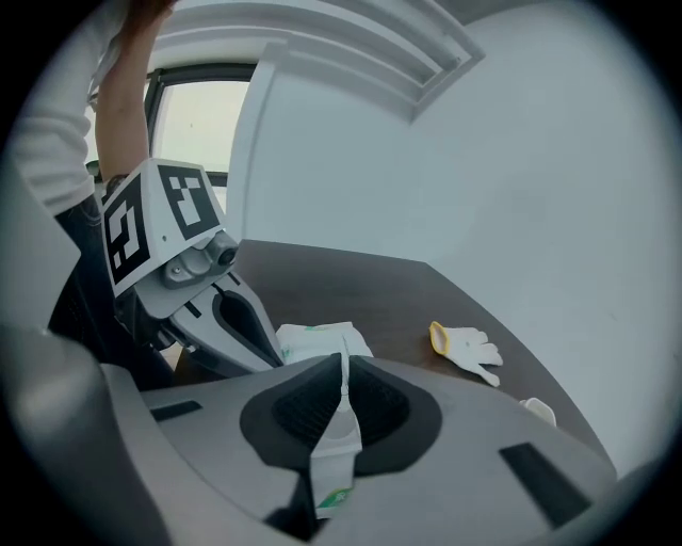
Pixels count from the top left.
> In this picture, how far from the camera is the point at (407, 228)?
around 96.5 cm
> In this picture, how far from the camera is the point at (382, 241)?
around 120.9 cm
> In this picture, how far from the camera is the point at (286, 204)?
around 102.8 cm
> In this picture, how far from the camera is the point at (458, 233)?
around 64.4 cm
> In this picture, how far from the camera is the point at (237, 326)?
around 13.8 cm
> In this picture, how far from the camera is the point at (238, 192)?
around 91.4 cm
